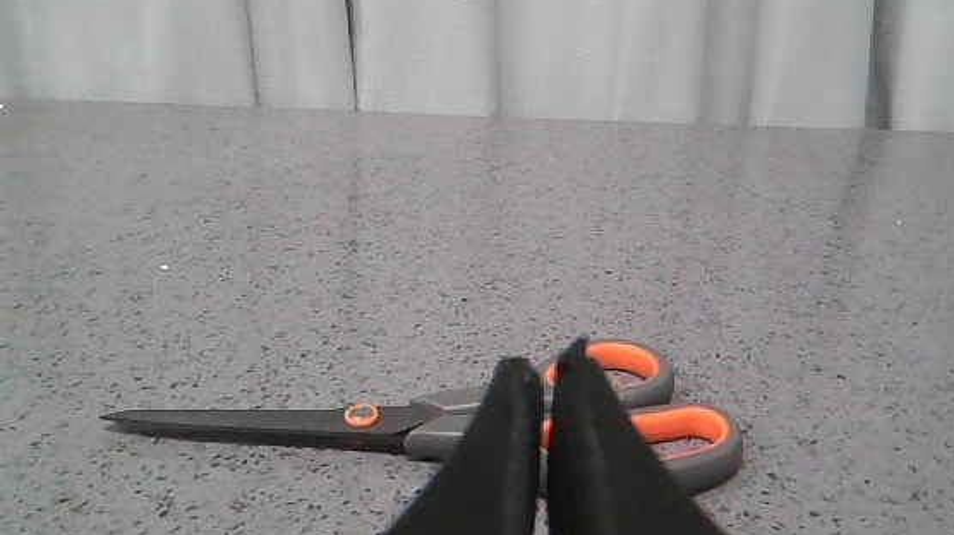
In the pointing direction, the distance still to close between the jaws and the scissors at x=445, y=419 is 0.127 metres.
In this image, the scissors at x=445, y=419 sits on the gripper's left.
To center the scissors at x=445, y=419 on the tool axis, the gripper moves 0.031 metres left and 0.093 metres down.
